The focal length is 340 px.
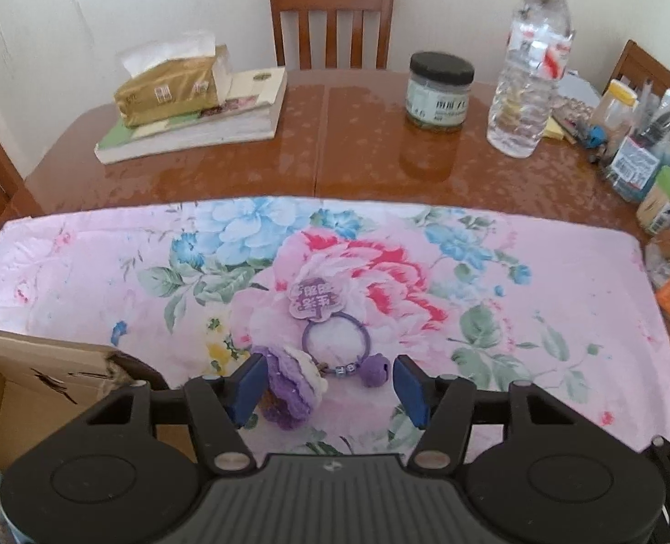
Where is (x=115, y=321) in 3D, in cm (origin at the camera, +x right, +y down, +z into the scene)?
(-16.9, 3.7, 22.0)

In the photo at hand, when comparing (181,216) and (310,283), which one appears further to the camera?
(181,216)

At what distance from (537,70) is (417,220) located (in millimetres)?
198

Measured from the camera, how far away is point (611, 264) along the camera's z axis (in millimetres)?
236

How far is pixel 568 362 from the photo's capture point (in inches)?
7.66

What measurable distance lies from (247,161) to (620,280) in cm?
37.6

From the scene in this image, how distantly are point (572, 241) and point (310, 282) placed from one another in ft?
0.78

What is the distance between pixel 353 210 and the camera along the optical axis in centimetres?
27.5

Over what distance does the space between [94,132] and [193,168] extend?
0.27m

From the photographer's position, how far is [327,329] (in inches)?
8.54

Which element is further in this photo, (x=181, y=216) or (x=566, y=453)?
(x=181, y=216)

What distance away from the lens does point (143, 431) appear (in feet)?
0.21

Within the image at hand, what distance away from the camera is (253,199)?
28.0 cm

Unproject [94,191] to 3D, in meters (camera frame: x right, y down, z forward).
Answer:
(-0.279, -0.096, 0.316)

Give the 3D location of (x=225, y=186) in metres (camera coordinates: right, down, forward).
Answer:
(-0.102, -0.081, 0.302)

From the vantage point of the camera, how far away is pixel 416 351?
0.678ft

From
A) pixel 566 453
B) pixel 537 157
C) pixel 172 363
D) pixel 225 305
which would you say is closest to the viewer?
pixel 566 453

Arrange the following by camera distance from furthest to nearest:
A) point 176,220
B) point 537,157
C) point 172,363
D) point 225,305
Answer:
1. point 537,157
2. point 176,220
3. point 225,305
4. point 172,363

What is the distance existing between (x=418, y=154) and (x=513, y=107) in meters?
0.12

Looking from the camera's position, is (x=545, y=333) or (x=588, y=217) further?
(x=588, y=217)

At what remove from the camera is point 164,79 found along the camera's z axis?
0.997 ft

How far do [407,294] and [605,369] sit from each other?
169mm

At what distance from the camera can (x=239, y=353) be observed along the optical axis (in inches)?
8.16
